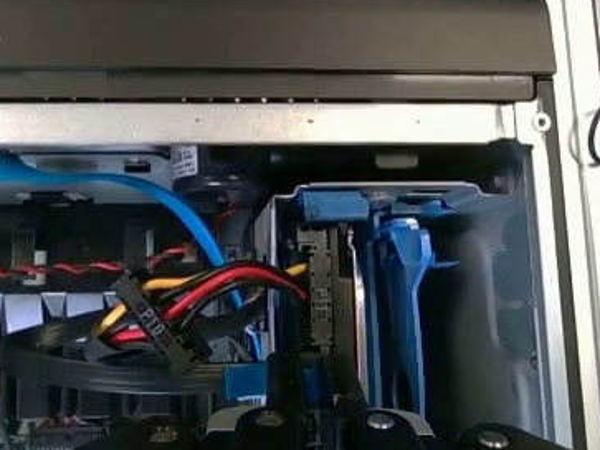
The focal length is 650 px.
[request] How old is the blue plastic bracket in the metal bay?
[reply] I can't tell its age from the photo.
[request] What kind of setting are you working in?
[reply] I'm looking into the open case of what appears to be a desktop computer.
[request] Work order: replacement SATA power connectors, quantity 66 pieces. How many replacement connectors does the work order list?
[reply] 66 pieces
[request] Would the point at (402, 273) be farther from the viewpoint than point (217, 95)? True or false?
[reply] true
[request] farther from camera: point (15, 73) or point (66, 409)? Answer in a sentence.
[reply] In terms of distance to the camera, between point (15, 73) and point (66, 409) the larger belongs to point (66, 409).
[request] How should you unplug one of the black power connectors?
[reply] Grip the connector body, not the wires.
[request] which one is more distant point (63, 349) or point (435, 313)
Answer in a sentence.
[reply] Given point (63, 349) and point (435, 313), the farther one from the lens is point (435, 313).
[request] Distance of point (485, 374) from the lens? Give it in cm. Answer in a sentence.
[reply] From where the picture was taken, point (485, 374) is about 21.4 centimeters away.
